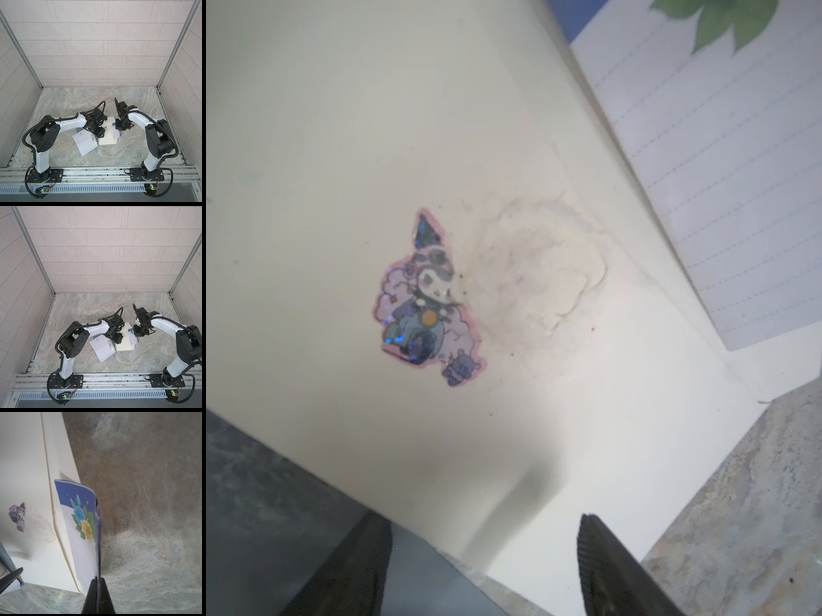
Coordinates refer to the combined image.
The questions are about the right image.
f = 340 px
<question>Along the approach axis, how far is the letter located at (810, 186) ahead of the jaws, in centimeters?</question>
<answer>About 3.2cm</answer>
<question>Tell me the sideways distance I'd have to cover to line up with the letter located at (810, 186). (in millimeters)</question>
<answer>Right: 85mm</answer>
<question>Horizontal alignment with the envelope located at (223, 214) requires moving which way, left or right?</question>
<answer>Left</answer>
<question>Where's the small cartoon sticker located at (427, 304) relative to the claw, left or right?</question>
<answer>Left</answer>
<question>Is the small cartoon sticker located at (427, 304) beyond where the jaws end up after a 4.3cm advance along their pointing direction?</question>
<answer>No</answer>
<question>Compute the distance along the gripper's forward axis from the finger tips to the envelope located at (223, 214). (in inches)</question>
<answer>About 0.5in</answer>
